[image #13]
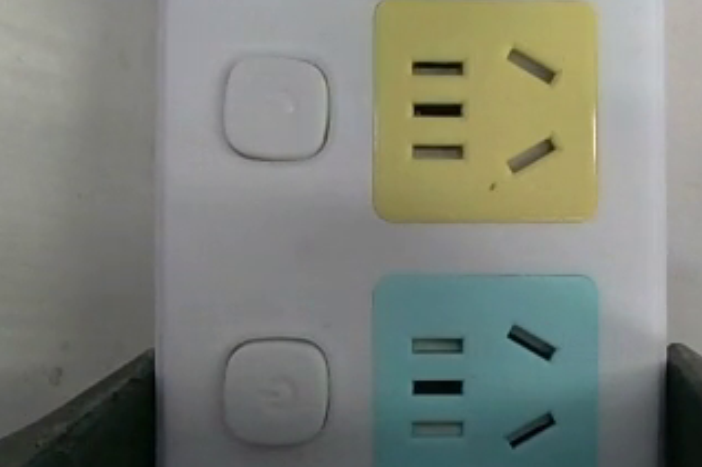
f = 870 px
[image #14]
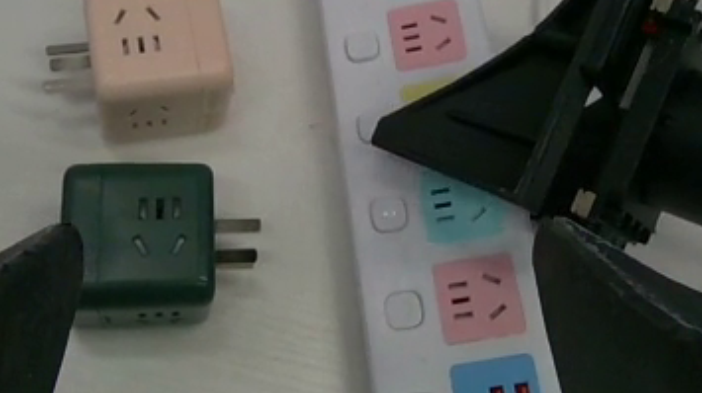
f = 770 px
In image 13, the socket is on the right.
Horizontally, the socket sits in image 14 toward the right.
